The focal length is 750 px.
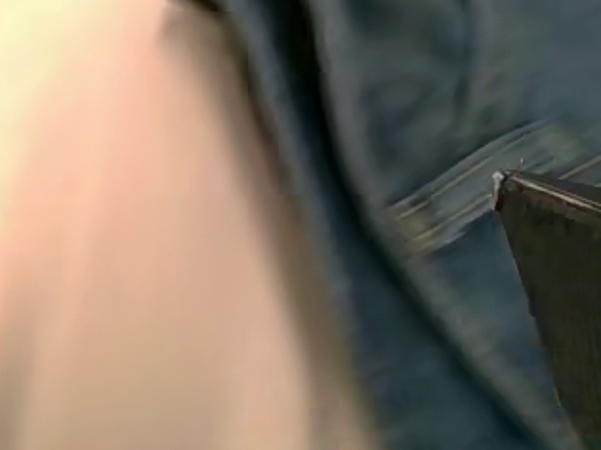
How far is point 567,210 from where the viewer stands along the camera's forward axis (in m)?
0.09

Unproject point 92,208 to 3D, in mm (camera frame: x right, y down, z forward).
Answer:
(-60, -5, 209)

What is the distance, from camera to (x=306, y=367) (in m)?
0.19

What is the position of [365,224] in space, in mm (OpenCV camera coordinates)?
(15, -1, 192)

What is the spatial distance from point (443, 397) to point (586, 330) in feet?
0.29

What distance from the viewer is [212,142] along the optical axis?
21.9 cm

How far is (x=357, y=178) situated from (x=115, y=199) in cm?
7.0

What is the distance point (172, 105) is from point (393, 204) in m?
0.08

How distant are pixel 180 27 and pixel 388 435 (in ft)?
0.47

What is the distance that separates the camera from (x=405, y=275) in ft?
0.60

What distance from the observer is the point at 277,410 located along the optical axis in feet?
0.59

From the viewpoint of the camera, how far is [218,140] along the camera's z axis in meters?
0.22

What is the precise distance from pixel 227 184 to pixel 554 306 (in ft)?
0.43

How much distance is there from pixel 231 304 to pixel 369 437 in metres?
0.05

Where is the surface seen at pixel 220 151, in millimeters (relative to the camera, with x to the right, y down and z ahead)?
(-24, -22, 218)

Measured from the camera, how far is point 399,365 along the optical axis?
0.17 metres

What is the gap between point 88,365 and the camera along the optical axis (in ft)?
0.61

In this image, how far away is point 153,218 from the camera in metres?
0.21
